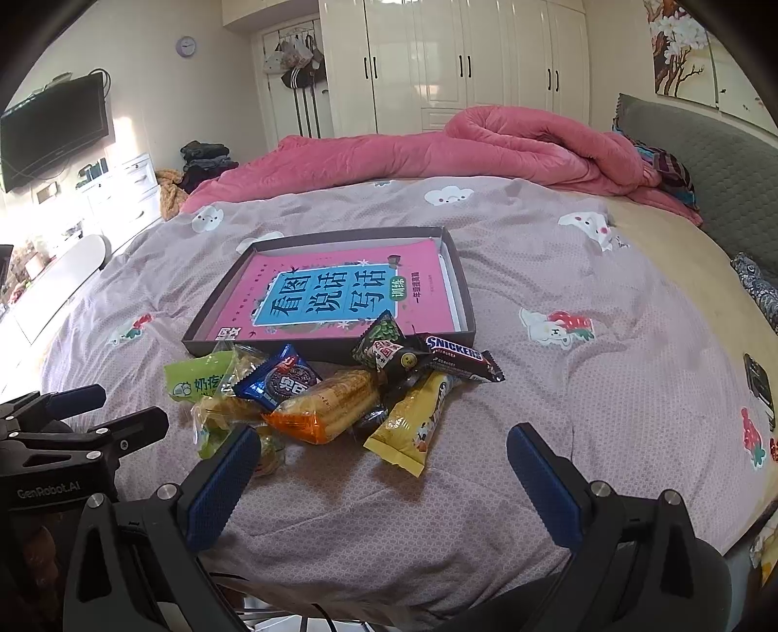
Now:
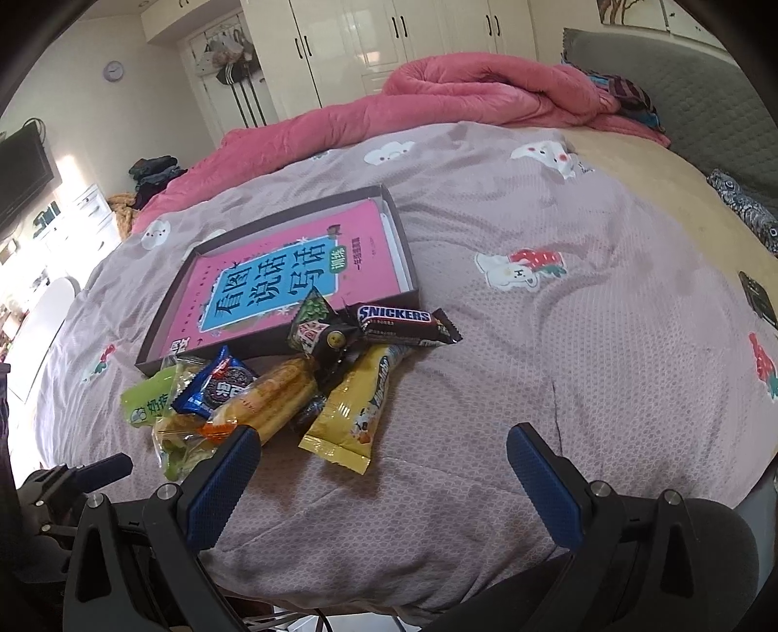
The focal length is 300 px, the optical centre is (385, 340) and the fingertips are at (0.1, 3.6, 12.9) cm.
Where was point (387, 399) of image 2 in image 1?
[439, 419]
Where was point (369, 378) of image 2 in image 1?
[430, 399]
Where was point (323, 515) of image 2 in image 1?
[367, 511]
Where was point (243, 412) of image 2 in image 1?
[321, 408]
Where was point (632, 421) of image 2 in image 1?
[632, 466]
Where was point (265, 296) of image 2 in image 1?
[325, 307]
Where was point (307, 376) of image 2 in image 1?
[372, 387]
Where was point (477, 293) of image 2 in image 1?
[521, 343]
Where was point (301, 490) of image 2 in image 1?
[350, 487]
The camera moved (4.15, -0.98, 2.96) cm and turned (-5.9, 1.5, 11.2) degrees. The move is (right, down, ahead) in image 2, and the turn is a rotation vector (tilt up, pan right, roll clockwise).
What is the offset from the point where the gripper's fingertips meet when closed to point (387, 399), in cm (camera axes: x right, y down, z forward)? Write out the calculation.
Same point in image 1: (439, 419)
Lens distortion: small
Corrected for the turn = (439, 419) rotated by (5.9, -1.5, -11.2) degrees = (441, 376)
Shift in x = 441 - 387 = 54 px
Pixels from centre = 441 - 385 = 56 px
Depth = (focal length * move right - pixels from centre * move ahead) / shift = (300 * 4.15 - 56 * 2.96) / 54 = (1245 - 165.76) / 54 = 1079.24 / 54 = 20.0 cm
Right of the camera = (x - centre x) * depth / focal length = (387 - 385) * 20.0 / 300 = 0.1 cm
Down from the camera = (y - centre y) * depth / focal length = (399 - 340) * 20.0 / 300 = 3.9 cm
From the fingertips = (right, down, depth) - fingertips = (0.1, 3.9, 20.0) - (0.1, 3.6, 12.9) = (0.0, 0.3, 7.1) cm
Between the fingers? no
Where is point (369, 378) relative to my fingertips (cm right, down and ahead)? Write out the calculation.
Same point in image 1: (430, 399)
Lens distortion: small
Corrected for the turn = (430, 399) rotated by (5.9, -1.5, -11.2) degrees = (429, 359)
Shift in x = 429 - 369 = 60 px
Pixels from centre = 429 - 385 = 44 px
Depth = (focal length * move right - pixels from centre * move ahead) / shift = (300 * 4.15 - 44 * 2.96) / 60 = (1245 - 130.24) / 60 = 1114.76 / 60 = 18.6 cm
Right of the camera = (x - centre x) * depth / focal length = (369 - 385) * 18.6 / 300 = -1.0 cm
Down from the camera = (y - centre y) * depth / focal length = (378 - 340) * 18.6 / 300 = 2.4 cm
From the fingertips = (right, down, depth) - fingertips = (-1.0, 2.4, 18.6) - (0.1, 3.6, 12.9) = (-1.1, -1.2, 5.7) cm
Between the fingers? no
